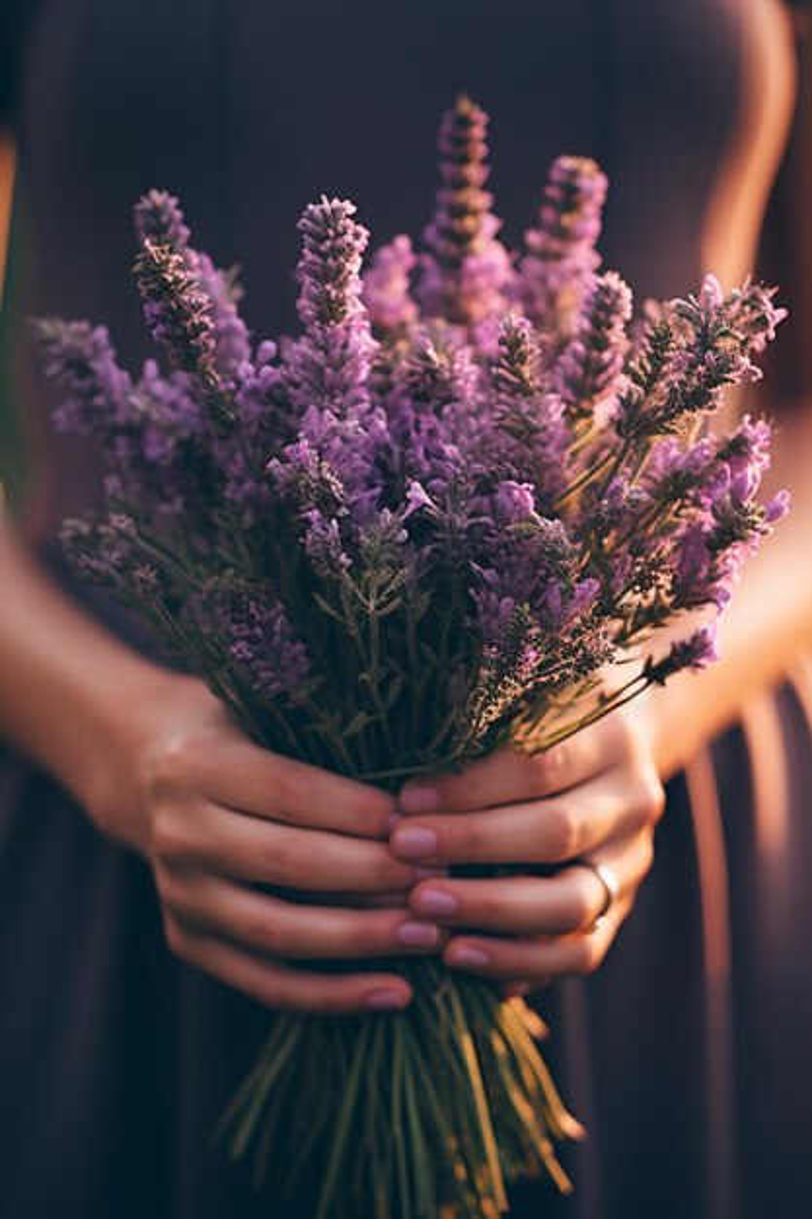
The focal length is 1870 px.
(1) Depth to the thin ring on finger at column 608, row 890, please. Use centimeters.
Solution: ~54.0 cm
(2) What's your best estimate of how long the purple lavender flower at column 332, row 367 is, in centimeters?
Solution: ~7.6 cm
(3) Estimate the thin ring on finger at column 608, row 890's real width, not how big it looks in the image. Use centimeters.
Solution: ~1.8 cm
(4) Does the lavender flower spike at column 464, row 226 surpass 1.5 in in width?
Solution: no
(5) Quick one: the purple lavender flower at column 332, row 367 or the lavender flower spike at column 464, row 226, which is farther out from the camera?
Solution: the lavender flower spike
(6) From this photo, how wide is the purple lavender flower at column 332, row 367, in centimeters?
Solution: ~2.1 cm
